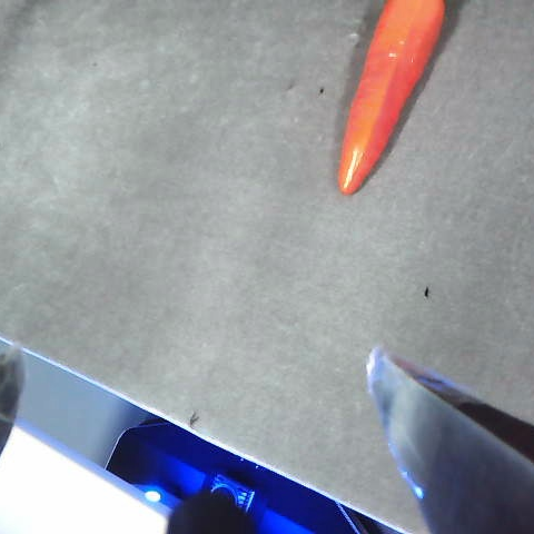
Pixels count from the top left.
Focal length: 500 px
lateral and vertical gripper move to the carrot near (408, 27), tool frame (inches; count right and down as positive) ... 5, -4
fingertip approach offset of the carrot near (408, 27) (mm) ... 234
